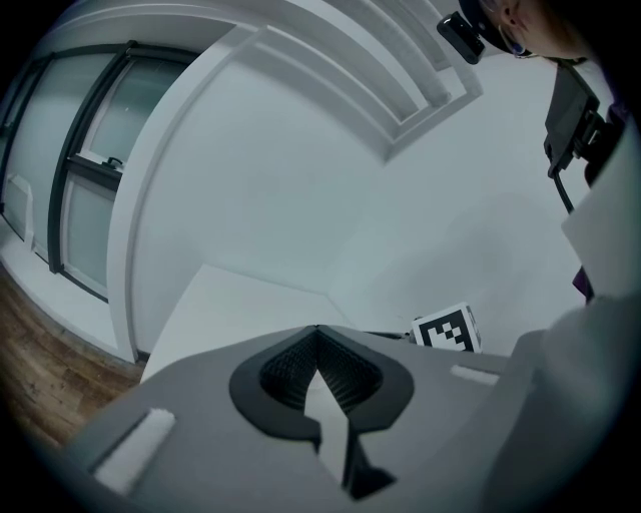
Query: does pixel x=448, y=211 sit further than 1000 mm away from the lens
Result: No
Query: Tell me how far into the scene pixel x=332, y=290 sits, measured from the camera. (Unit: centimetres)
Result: 80.9
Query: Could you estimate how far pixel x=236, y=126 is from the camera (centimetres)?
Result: 42.0
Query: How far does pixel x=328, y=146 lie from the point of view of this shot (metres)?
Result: 0.597
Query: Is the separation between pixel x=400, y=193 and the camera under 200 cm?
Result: Yes
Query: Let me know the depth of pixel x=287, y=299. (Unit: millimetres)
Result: 586
